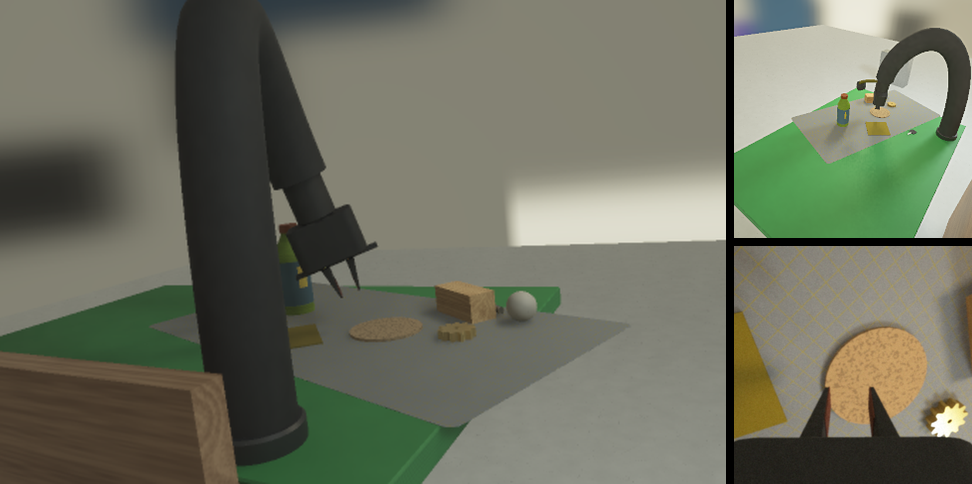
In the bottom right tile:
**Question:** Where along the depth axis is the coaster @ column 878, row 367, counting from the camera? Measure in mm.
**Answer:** 190mm

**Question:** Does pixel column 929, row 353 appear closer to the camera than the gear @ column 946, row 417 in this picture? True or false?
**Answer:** True

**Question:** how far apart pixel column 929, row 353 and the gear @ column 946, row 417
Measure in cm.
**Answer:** 8.3cm

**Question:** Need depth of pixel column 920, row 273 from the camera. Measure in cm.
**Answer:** 16.8cm

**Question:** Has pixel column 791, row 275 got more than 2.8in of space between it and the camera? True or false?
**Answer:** True

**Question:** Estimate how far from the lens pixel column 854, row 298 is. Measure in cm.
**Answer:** 16.1cm

